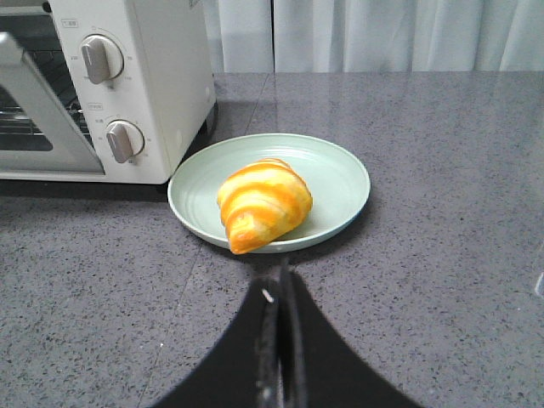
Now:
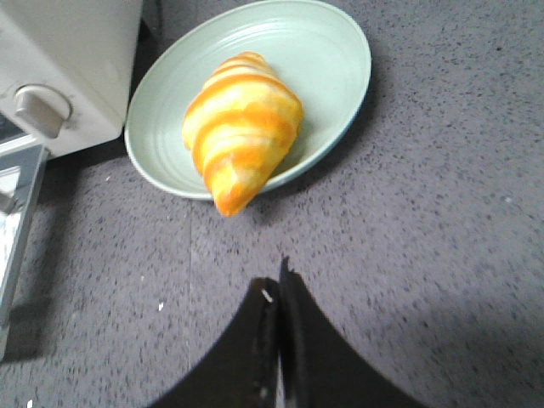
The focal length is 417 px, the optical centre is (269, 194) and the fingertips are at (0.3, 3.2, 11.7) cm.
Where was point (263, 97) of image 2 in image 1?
[288, 183]
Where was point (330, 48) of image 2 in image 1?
[340, 181]
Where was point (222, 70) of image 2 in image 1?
[263, 160]
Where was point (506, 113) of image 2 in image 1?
[457, 259]
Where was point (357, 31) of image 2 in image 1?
[364, 174]
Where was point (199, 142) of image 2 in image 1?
[231, 197]
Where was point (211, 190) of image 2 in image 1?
[229, 230]
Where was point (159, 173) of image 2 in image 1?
[184, 216]
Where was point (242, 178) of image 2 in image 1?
[257, 228]
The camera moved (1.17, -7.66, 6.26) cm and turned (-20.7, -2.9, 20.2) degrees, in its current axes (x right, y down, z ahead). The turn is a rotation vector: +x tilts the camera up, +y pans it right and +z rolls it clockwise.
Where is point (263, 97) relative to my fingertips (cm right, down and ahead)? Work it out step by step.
In image 1: (288, 183)
Lens distortion: small
Without the rotation = (288, 183) rotated by (20.7, 2.9, -20.2) degrees = (278, 16)
Disparity in y = 16 - 97 = -81 px
Pixels from centre = 16 - 194 = -178 px
Depth = (focal length * move down - pixels from centre * move ahead) / disparity = (417 * (-7.66) - (-178) * 6.26) / (-81) = (-3194.22 - (-1114.28)) / (-81) = -2079.94 / (-81) = 25.7 cm
Right of the camera = (x - centre x) * depth / focal length = (263 - 269) * 25.7 / 417 = -0.4 cm
Down from the camera = (y - centre y) * depth / focal length = (97 - 194) * 25.7 / 417 = -6.0 cm
Offset = (right, down, depth) - fingertips = (-0.4, -6.0, 25.7) - (0.3, 3.2, 11.7) = (-0.7, -9.2, 14.0) cm
Between the fingers? no
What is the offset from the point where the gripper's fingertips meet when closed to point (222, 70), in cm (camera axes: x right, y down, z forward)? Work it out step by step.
In image 1: (263, 160)
Lens distortion: small
Without the rotation = (263, 160) rotated by (20.7, 2.9, -20.2) degrees = (243, 1)
Disparity in y = 1 - 70 = -69 px
Pixels from centre = 1 - 194 = -193 px
Depth = (focal length * move down - pixels from centre * move ahead) / disparity = (417 * (-7.66) - (-193) * 6.26) / (-69) = (-3194.22 - (-1208.18)) / (-69) = -1986.04 / (-69) = 28.8 cm
Right of the camera = (x - centre x) * depth / focal length = (222 - 269) * 28.8 / 417 = -3.2 cm
Down from the camera = (y - centre y) * depth / focal length = (70 - 194) * 28.8 / 417 = -8.6 cm
Offset = (right, down, depth) - fingertips = (-3.2, -8.6, 28.8) - (0.3, 3.2, 11.7) = (-3.5, -11.8, 17.1) cm
Between the fingers? no
